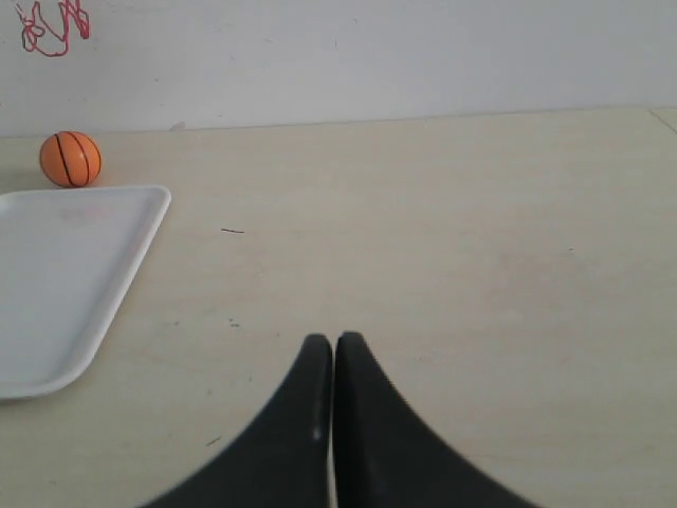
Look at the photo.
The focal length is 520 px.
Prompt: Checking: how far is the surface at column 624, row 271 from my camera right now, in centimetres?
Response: approximately 41.2 cm

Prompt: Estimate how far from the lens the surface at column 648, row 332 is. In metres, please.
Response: approximately 0.358 m

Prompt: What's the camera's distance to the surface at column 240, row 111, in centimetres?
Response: approximately 67.3 cm

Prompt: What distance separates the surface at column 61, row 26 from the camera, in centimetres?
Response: approximately 61.0 cm

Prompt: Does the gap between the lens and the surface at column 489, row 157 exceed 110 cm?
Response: nope

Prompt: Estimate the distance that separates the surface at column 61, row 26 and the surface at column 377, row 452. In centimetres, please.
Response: approximately 68.4 cm

